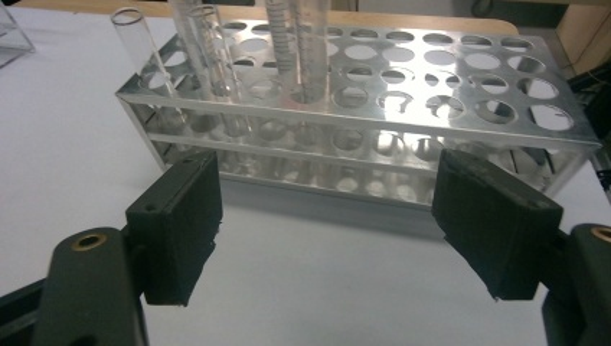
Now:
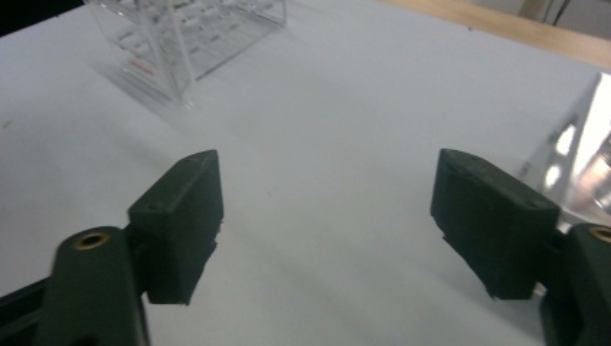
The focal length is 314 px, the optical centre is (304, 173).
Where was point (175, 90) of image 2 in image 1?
out of view
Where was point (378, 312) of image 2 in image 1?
[78, 224]
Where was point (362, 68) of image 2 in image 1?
[103, 67]
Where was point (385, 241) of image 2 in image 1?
[94, 178]
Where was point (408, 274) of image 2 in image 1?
[108, 193]
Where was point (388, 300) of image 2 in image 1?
[88, 214]
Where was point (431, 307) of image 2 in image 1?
[122, 207]
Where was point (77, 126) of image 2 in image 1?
out of view
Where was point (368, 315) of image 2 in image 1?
[69, 228]
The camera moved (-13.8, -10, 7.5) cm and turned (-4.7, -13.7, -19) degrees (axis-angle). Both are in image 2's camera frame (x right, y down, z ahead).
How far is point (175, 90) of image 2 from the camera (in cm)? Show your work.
In image 1: out of view, so can't triangulate
Depth ≈ 26.4 cm
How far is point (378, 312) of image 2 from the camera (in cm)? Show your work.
In image 1: (78, 224)
Lens distortion: small
Without the rotation = (78, 224) rotated by (4.7, 13.7, 19) degrees = (176, 138)
Parallax in x = 176 - 378 = -202 px
Pixels from centre = 176 - 304 = -128 px
Depth = (focal length × move right - pixels from centre × move ahead) / parallax = (314 × (-13.8) - (-128) × 7.5) / (-202) = (-4333.2 - (-960)) / (-202) = -3373.2 / (-202) = 16.7 cm
